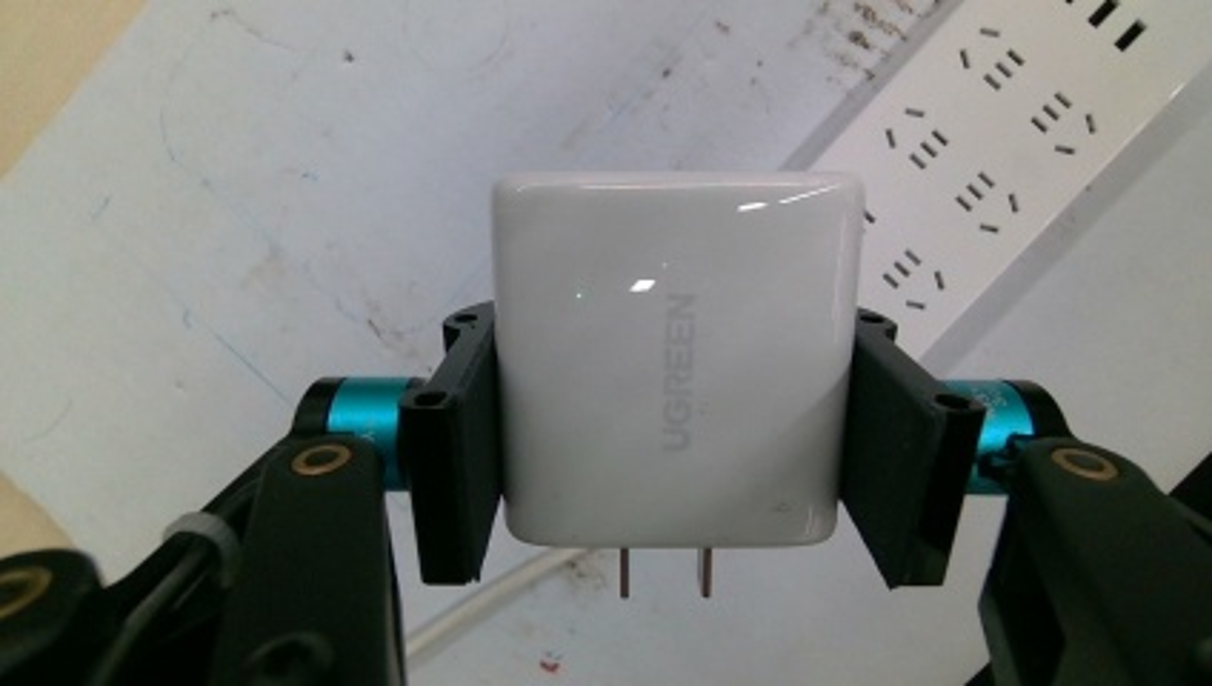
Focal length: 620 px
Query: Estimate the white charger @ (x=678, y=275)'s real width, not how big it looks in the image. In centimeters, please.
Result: 4.9 cm.
